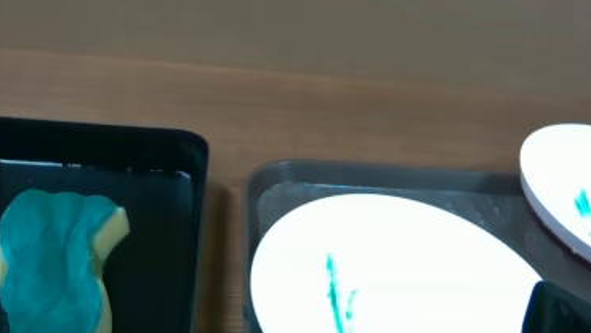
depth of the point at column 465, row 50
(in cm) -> 62.4 centimeters
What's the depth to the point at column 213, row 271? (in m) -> 0.340 meters
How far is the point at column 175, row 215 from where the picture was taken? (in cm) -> 37.5 centimeters
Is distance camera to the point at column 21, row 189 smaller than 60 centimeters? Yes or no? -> Yes
